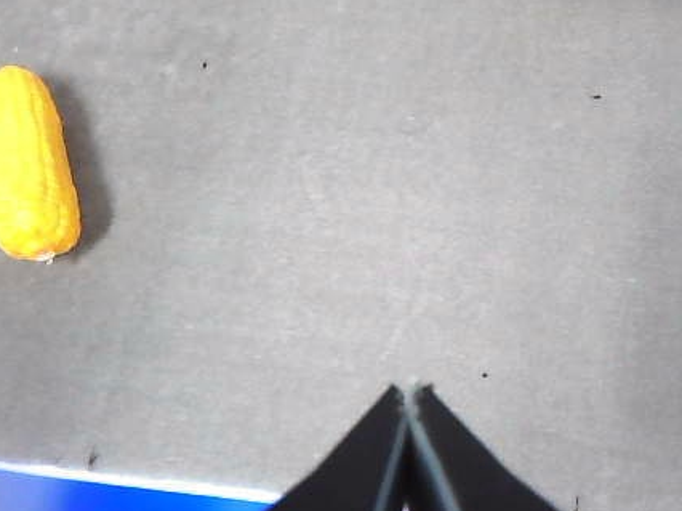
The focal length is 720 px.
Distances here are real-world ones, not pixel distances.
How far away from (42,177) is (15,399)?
12.1 cm

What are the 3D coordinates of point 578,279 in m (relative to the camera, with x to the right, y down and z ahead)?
(0.130, 0.013, 0.383)

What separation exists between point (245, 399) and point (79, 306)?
0.366 ft

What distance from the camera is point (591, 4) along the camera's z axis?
0.451 meters

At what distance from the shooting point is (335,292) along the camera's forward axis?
1.317 feet

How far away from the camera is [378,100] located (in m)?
0.446

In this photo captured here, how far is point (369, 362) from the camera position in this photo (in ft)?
1.258

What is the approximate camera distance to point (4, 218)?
0.403 m

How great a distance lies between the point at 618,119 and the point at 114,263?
1.003 ft

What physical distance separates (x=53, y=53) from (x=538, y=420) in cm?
38.2

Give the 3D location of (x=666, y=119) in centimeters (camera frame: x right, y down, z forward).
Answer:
(19.3, -8.1, 41.3)

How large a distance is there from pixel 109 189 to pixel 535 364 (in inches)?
10.55

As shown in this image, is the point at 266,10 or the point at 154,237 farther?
the point at 266,10

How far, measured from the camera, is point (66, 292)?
425mm

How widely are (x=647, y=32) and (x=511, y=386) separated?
24.2 cm

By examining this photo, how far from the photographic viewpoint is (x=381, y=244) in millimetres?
409

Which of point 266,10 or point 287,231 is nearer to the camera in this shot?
point 287,231

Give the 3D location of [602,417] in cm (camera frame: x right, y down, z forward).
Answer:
(13.2, 8.2, 35.4)

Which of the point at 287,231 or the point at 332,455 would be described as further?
the point at 287,231

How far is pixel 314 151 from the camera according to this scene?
438mm

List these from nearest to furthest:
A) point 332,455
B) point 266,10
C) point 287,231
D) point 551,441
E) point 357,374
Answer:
1. point 332,455
2. point 551,441
3. point 357,374
4. point 287,231
5. point 266,10

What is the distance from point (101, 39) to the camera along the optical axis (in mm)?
493

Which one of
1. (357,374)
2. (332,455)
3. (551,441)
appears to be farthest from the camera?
(357,374)
